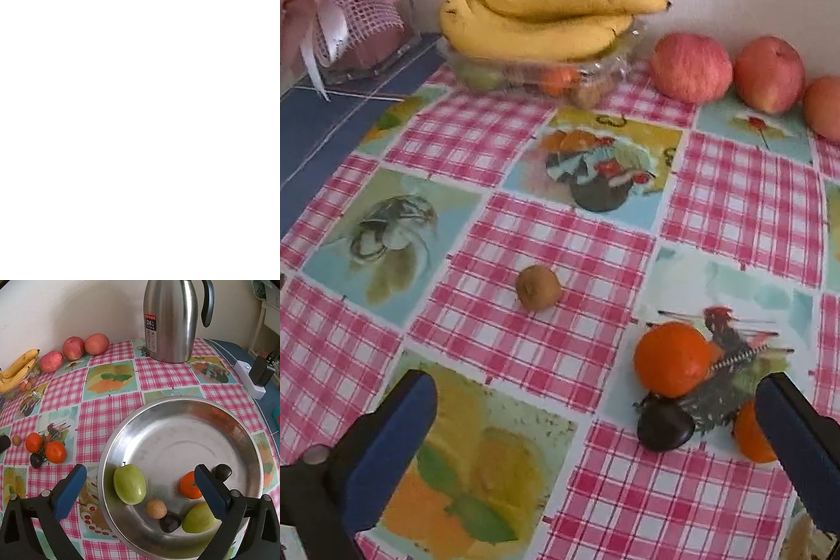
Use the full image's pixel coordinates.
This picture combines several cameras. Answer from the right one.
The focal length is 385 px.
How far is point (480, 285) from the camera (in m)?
0.23
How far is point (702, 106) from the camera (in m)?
0.34
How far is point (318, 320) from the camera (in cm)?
21.5
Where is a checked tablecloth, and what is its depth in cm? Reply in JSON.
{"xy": [736, 190], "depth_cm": 27.5}
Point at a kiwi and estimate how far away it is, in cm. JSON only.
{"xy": [538, 287], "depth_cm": 21.0}
